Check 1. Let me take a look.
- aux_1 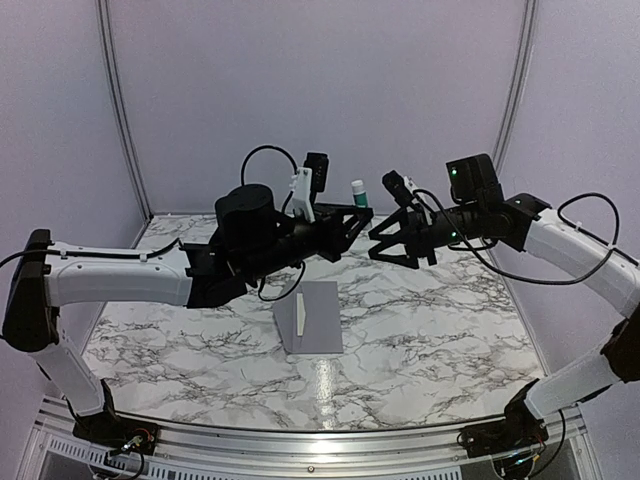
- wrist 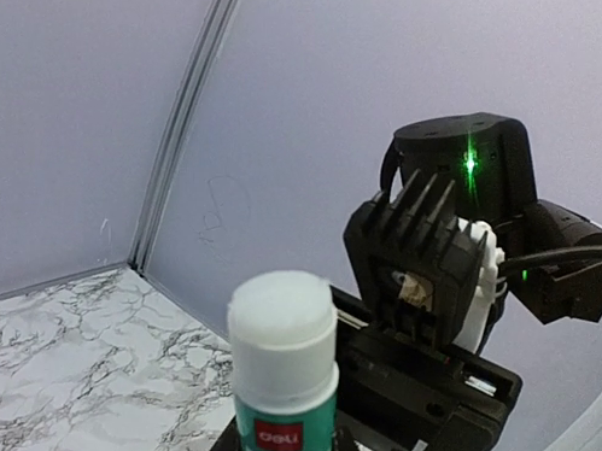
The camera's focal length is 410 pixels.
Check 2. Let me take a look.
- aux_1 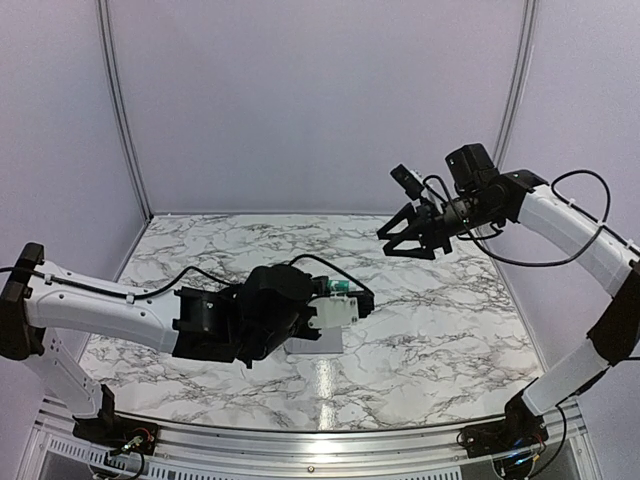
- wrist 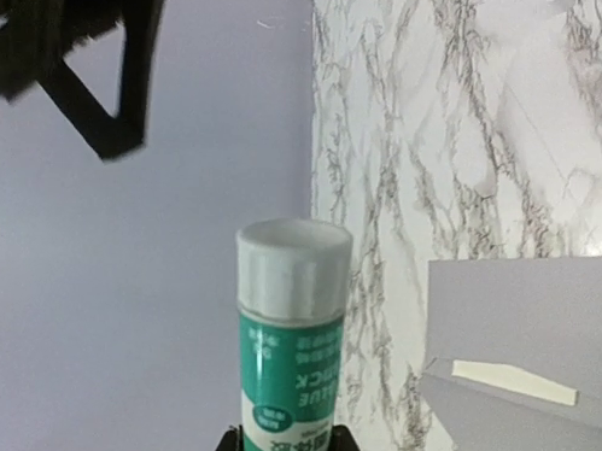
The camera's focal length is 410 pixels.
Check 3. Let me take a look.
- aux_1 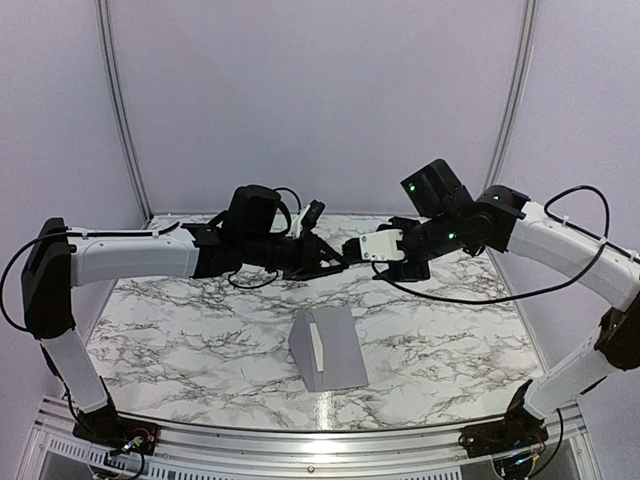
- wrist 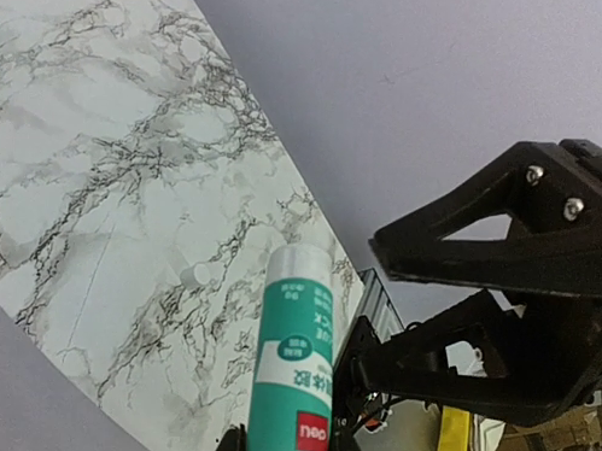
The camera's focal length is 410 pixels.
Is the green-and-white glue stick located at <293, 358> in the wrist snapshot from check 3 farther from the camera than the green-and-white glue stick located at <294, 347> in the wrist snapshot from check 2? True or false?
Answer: true
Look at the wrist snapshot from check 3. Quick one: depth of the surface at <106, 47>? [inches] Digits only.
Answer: 14.4
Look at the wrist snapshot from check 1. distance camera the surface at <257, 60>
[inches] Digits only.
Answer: 26.5
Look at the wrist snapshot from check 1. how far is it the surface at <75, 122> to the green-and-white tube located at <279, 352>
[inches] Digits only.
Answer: 24.6
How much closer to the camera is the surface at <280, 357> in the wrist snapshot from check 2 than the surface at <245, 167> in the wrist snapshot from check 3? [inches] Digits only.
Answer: 17.1
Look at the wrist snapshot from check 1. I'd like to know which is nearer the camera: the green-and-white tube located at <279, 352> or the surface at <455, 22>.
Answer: green-and-white tube located at <279, 352>
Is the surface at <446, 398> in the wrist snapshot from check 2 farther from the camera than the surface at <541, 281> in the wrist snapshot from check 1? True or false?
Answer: true
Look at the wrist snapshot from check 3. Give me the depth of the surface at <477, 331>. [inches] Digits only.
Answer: 6.3
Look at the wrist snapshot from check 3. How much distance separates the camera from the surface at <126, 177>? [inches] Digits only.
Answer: 13.4
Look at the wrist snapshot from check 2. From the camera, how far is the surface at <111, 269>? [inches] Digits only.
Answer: 23.2
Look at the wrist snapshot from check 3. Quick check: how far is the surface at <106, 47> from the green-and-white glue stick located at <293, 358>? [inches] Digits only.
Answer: 15.9
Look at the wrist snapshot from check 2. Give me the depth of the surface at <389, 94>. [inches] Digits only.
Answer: 18.1
